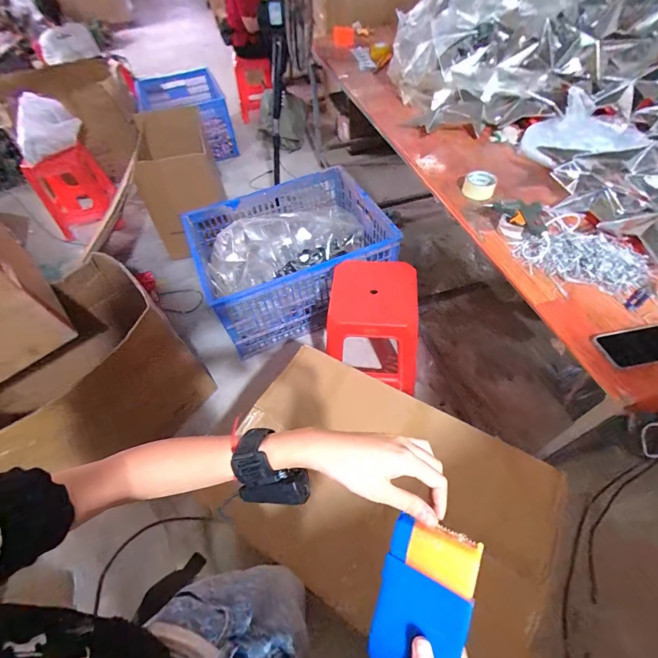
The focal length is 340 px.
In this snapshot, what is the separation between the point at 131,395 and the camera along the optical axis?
4.260ft

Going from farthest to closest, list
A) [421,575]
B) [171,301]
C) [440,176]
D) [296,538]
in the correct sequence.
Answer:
[171,301] → [440,176] → [296,538] → [421,575]

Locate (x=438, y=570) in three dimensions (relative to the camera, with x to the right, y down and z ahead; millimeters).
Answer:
(92, 203, 283)

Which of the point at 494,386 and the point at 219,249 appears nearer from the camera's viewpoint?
the point at 494,386

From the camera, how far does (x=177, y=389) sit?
141.1cm

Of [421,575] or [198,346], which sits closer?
[421,575]

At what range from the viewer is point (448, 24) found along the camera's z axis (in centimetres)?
124.8

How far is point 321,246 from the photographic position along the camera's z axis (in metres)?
1.859

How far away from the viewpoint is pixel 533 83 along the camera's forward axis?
4.121ft

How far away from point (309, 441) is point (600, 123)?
1.351 meters

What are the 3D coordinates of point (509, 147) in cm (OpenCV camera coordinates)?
(63.2, -63.7, 118.3)

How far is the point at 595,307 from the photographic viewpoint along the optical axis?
743mm

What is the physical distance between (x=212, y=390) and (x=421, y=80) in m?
1.587

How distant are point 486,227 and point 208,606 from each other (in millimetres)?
1002

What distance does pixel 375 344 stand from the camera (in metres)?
1.509

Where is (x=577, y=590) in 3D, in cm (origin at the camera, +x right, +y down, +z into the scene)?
(83.8, 88.2, 113.8)

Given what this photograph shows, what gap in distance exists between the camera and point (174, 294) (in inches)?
77.49

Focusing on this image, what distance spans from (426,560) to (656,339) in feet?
2.324

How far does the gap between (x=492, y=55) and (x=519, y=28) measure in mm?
106

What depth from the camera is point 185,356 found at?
4.513 feet

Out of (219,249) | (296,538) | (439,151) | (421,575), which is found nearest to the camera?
(421,575)

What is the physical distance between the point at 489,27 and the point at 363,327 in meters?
1.215
